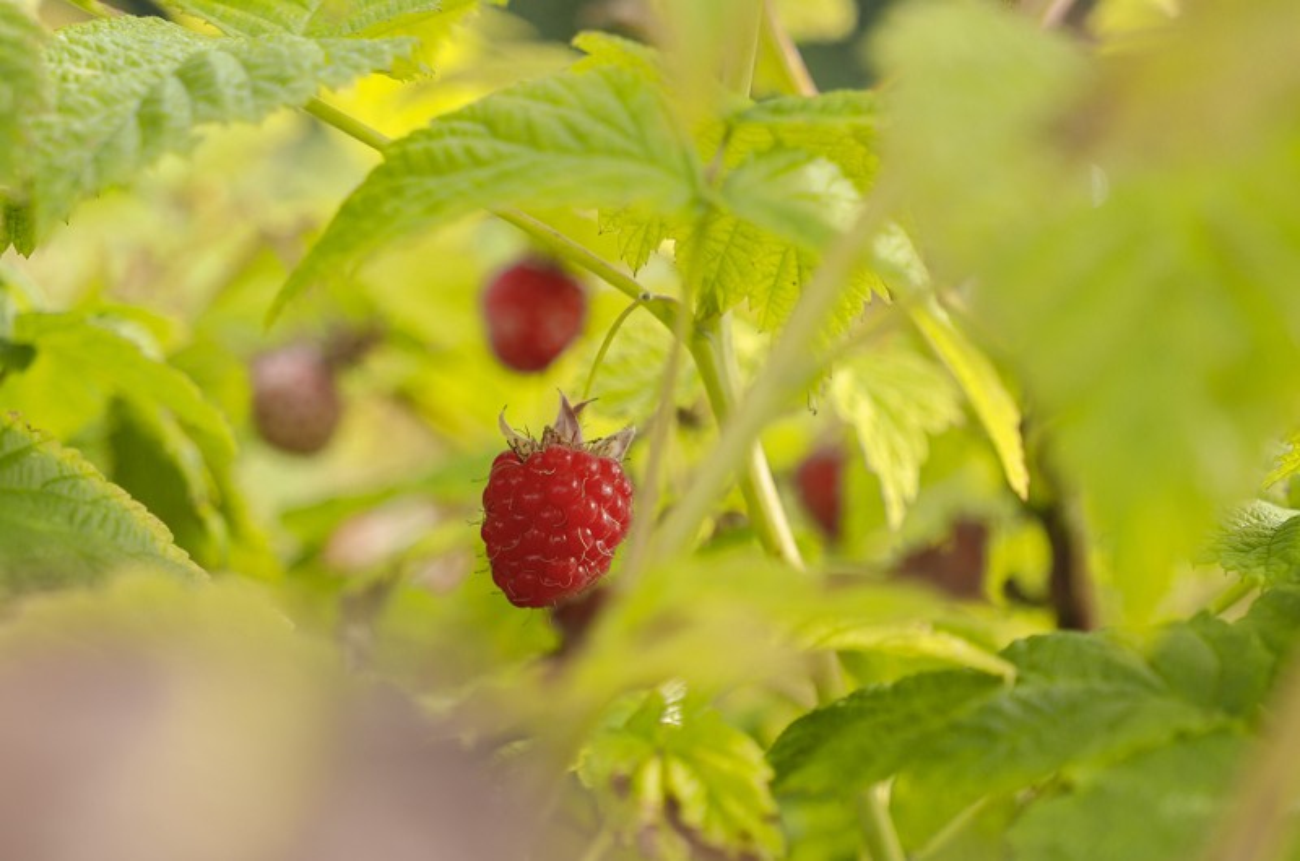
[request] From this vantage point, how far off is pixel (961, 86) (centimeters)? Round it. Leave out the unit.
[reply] 16
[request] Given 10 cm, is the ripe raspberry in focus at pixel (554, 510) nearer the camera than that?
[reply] No
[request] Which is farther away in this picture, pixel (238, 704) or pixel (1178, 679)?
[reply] pixel (1178, 679)
